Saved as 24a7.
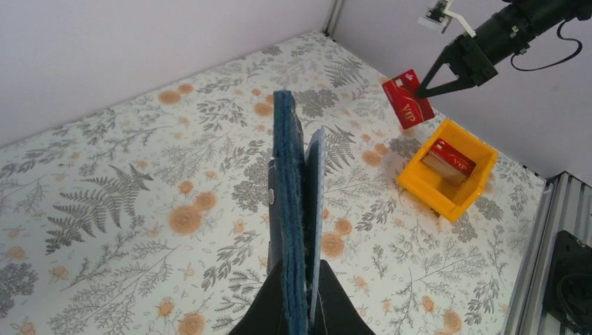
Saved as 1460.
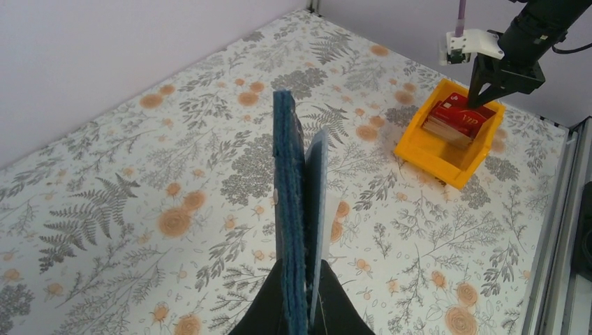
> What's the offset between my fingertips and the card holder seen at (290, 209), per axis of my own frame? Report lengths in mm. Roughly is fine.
left 3, then up 38, then back 20
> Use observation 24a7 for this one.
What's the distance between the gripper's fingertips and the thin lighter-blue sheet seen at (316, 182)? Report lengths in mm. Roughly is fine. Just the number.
39
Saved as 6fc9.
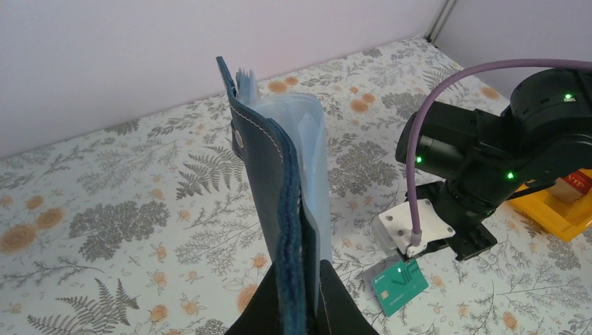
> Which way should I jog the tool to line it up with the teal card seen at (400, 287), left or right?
right
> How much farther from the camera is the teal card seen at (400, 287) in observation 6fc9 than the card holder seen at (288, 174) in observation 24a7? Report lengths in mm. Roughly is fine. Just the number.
345
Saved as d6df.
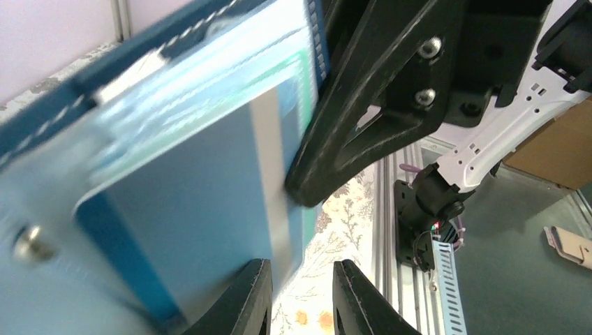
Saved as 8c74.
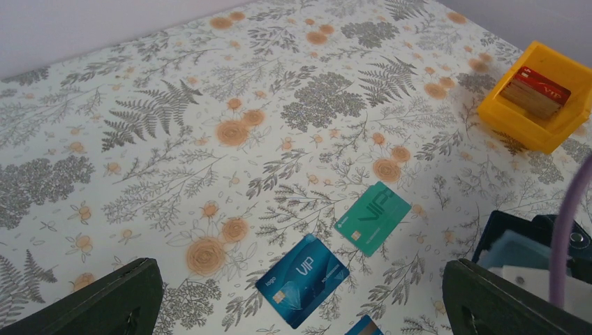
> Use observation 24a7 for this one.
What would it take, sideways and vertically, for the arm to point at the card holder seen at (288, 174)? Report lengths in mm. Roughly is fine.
left 4, then up 41
